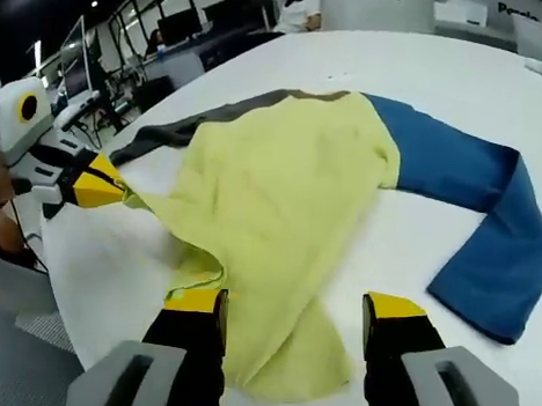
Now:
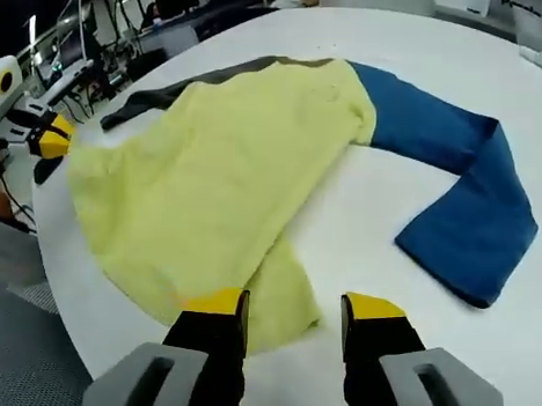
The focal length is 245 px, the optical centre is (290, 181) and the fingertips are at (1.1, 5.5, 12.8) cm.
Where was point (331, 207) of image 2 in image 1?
[363, 259]
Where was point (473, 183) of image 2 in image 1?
[497, 221]
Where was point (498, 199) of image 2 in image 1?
[521, 234]
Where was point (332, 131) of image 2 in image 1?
[358, 175]
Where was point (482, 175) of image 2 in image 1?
[506, 212]
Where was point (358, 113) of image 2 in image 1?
[382, 154]
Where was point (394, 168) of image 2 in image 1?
[422, 212]
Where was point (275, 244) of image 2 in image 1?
[308, 307]
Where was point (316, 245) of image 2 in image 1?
[349, 301]
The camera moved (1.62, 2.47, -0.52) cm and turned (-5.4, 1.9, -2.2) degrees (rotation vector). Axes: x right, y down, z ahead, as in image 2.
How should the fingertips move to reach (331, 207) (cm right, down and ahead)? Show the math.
Match in image 1: (363, 259)
Lens distortion: too large to triangulate
Estimated depth ≈ 18.6 cm
Right of the camera = (x - centre x) · depth / focal length = (331 - 290) · 18.6 / 245 = 3.1 cm
Down from the camera = (y - centre y) · depth / focal length = (207 - 181) · 18.6 / 245 = 2.0 cm
Offset = (right, down, depth) - fingertips = (3.1, 2.0, 18.6) - (1.1, 5.5, 12.8) = (2.0, -3.5, 5.8) cm
Between the fingers? no
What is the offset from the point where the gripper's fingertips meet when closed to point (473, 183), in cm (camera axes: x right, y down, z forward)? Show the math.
Match in image 1: (497, 221)
Lens distortion: too large to triangulate
Estimated depth ≈ 16.8 cm
Right of the camera ≈ 15.7 cm
Down from the camera ≈ 0.2 cm
Offset = (right, down, depth) - fingertips = (15.7, 0.2, 16.8) - (1.1, 5.5, 12.8) = (14.6, -5.3, 4.0) cm
Between the fingers? no
